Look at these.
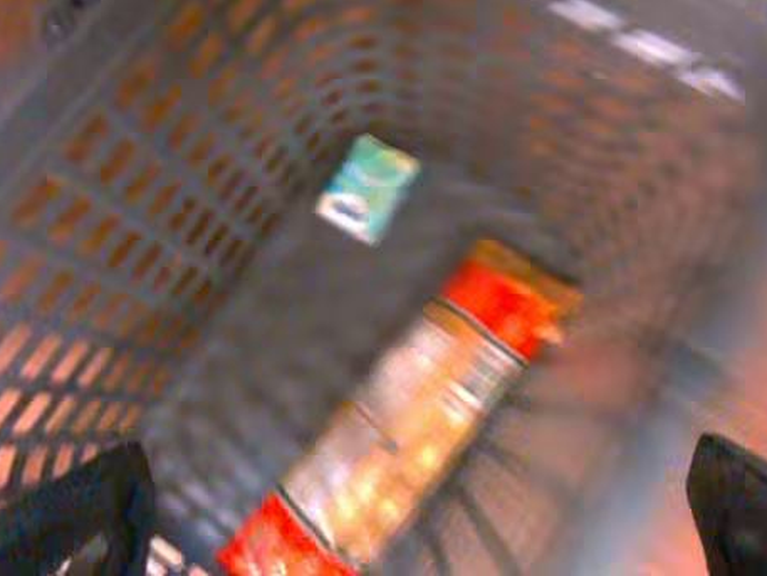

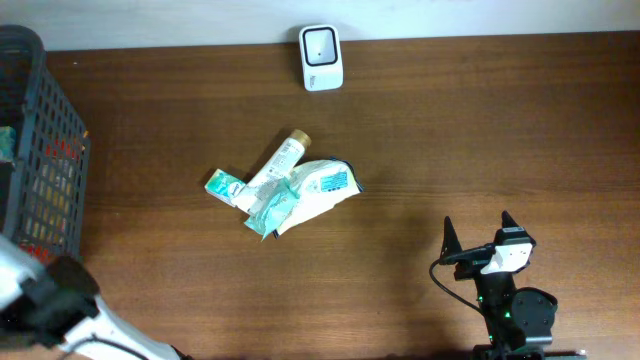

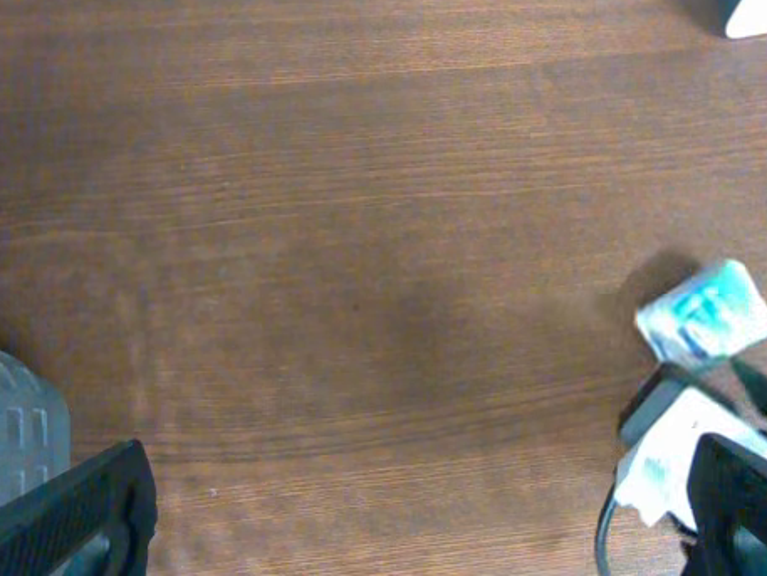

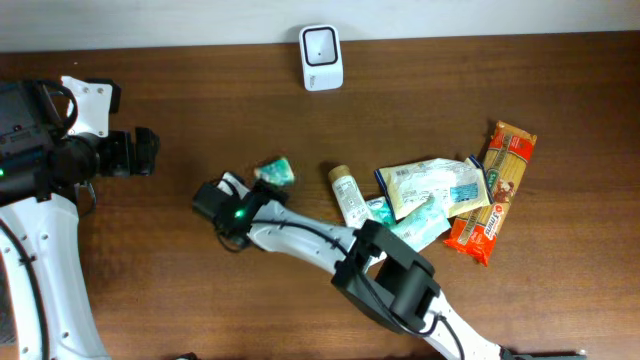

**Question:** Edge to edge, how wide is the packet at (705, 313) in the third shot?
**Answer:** Around 5.4 centimeters, I'd say.

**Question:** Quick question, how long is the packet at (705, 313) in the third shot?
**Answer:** Roughly 7.7 centimeters at its longest.

